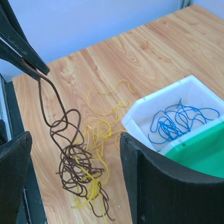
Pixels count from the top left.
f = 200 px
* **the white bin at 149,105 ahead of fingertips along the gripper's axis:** 210 mm
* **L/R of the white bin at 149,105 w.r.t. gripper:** right
